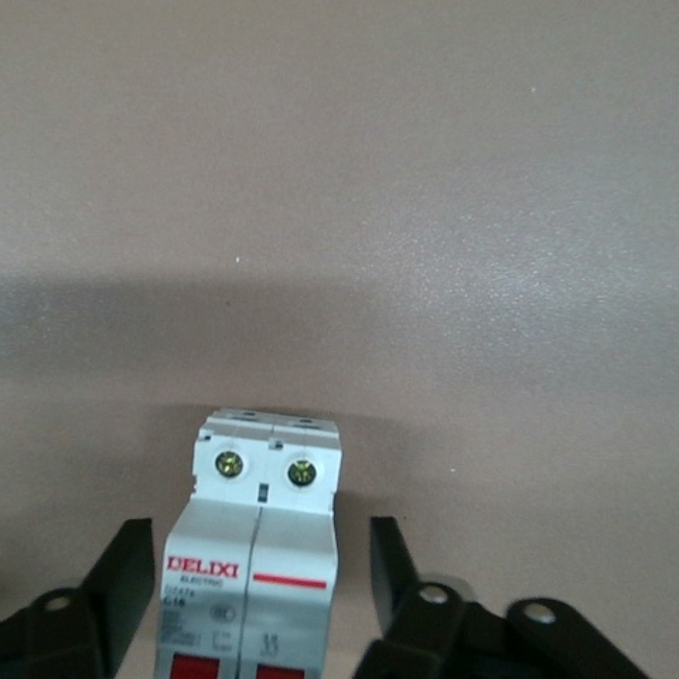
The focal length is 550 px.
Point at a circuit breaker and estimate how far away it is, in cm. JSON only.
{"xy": [256, 546], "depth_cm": 11.5}
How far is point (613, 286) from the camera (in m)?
0.166
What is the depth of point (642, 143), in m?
0.162
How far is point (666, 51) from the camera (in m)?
0.160
